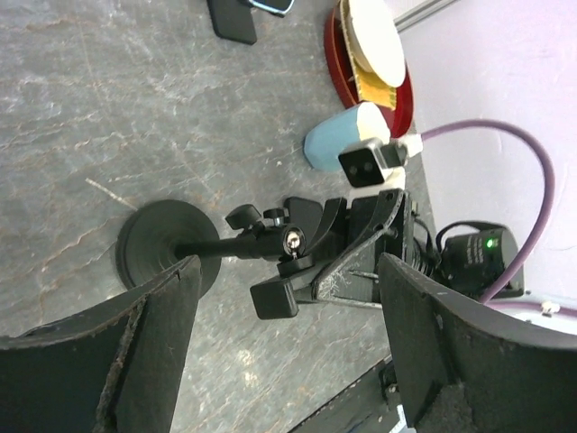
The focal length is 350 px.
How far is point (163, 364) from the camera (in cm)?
10.6
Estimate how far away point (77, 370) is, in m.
0.06
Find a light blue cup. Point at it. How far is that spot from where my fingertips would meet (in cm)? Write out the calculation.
Where the fingertips would meet: at (289, 262), depth ≈ 14.9 cm
Light blue cup: at (361, 122), depth ≈ 47.5 cm
Forward = object depth - fingertip depth = 47.5 - 14.9 = 32.6 cm
Right of the fingertips ≈ 9.4 cm
Down from the fingertips ≈ -14.7 cm
Straight-line distance = sqrt(forward^2 + right^2 + down^2) = sqrt(32.6^2 + 9.4^2 + (-14.7)^2) = 37.0 cm
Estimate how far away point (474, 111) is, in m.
0.82
